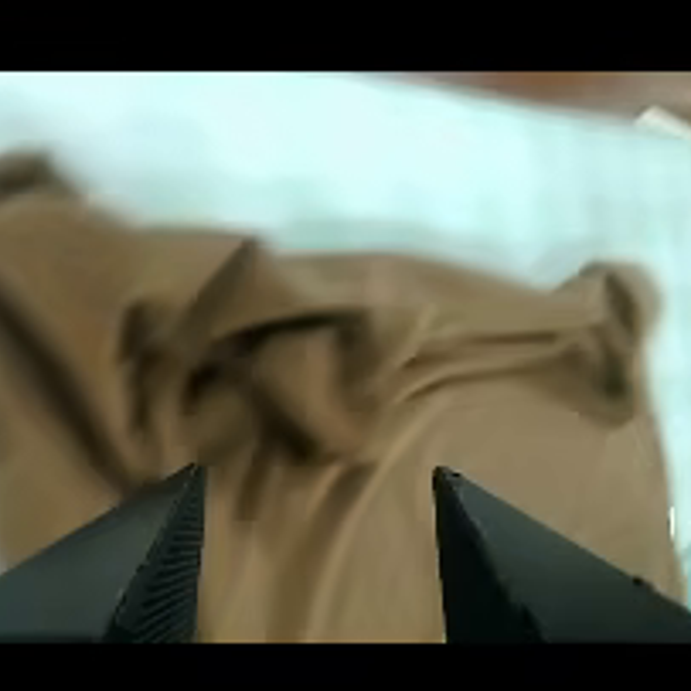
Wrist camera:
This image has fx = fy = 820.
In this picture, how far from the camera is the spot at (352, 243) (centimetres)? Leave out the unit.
39.5
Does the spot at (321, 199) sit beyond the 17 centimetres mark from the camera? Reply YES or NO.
YES
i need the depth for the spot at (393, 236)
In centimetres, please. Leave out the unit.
41.7
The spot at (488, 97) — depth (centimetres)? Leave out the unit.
48.4
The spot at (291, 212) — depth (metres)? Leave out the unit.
0.368
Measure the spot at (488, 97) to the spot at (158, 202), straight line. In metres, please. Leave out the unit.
0.245
